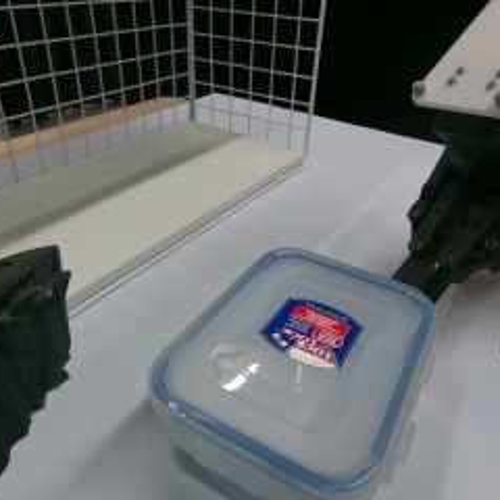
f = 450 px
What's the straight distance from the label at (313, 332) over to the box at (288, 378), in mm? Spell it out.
Twenty-eight millimetres
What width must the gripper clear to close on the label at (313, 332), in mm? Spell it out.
Thirty-six millimetres
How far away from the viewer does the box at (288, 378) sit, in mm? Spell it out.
One hundred seventy-five millimetres
